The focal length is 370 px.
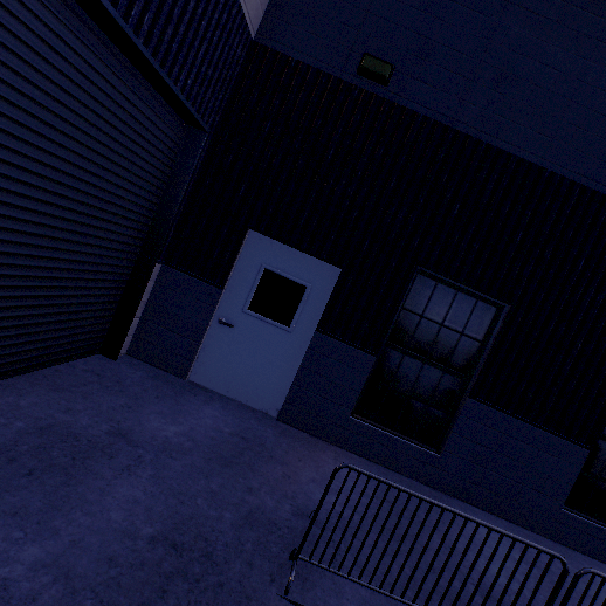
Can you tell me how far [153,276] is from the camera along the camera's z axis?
225 inches

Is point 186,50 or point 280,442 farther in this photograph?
point 280,442

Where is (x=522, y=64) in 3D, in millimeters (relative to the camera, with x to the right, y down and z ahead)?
(3143, -3392, 5217)

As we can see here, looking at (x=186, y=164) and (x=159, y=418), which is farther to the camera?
(x=186, y=164)

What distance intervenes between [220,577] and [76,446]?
1.75 meters

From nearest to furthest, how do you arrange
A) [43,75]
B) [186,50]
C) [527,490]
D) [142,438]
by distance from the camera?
[43,75], [142,438], [186,50], [527,490]

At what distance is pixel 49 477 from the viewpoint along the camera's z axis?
9.71 feet

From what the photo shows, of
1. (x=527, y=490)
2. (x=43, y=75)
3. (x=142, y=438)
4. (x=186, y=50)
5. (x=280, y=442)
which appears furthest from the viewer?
(x=527, y=490)

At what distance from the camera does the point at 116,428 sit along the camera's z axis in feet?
12.8

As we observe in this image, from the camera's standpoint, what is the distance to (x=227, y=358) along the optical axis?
19.1ft

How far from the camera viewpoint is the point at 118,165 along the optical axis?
4288mm

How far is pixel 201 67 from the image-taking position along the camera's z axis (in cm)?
465

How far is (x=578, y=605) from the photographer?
8.87 feet

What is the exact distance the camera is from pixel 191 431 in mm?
4435

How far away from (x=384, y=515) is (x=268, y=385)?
8.00 feet

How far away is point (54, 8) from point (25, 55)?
0.43 metres

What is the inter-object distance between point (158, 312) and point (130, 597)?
4.04 meters

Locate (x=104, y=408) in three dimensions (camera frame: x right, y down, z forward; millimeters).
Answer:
(-2132, 1156, 4187)

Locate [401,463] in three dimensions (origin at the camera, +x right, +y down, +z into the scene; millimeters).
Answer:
(1513, 2455, 5552)

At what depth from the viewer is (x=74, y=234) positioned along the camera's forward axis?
409cm

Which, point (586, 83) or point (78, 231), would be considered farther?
point (586, 83)

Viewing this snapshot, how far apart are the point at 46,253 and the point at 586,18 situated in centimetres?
752

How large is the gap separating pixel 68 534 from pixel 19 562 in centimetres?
31
